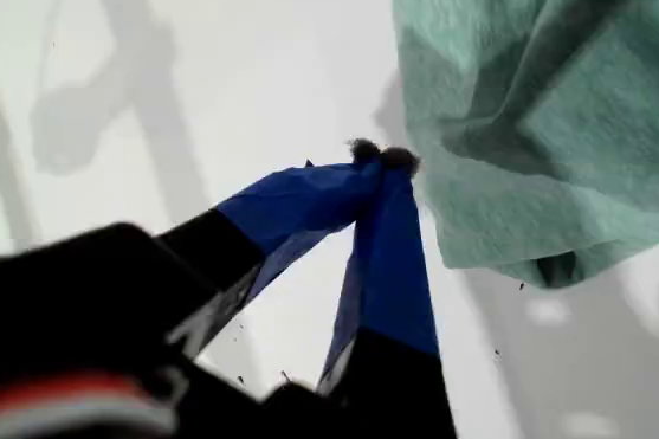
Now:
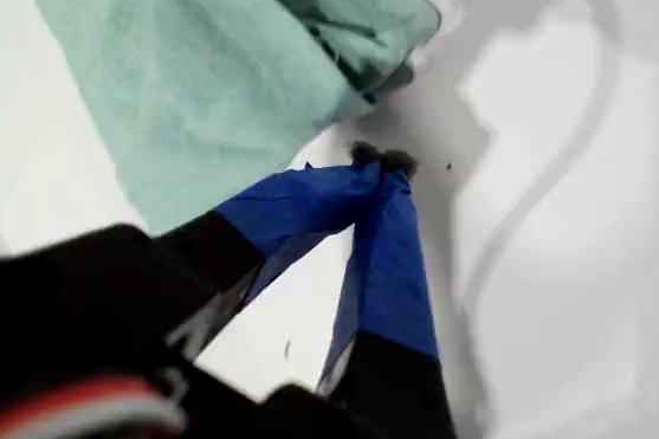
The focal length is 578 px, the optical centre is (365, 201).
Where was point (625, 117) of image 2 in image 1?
out of view
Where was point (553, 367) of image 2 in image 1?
out of view
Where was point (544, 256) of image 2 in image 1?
out of view
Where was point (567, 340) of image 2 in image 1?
out of view
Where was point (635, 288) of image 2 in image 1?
out of view
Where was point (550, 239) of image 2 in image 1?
out of view
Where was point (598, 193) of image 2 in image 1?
out of view
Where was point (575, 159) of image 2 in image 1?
out of view
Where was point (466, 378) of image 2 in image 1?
out of view
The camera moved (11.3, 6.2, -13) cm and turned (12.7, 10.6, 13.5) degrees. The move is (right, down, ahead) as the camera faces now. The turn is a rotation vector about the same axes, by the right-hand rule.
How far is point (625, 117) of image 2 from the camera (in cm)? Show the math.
In image 1: out of view, so can't triangulate
Estimated depth: about 25.0 cm
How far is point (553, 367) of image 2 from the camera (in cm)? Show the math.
In image 1: out of view, so can't triangulate
Estimated depth: about 29.5 cm
